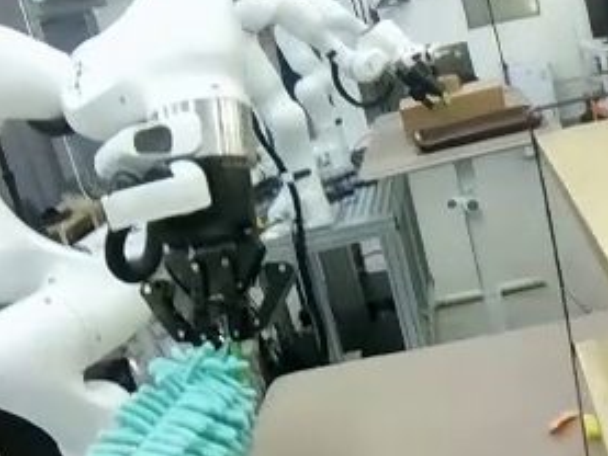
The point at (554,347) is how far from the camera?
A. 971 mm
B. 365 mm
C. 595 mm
A.
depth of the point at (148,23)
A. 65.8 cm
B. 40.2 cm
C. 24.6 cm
A.
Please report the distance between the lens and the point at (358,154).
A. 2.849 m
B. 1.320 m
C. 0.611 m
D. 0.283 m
A.
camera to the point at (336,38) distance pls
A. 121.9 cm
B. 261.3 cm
B.
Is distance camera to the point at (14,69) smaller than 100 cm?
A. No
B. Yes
B.
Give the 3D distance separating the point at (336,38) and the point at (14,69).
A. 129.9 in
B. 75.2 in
B.
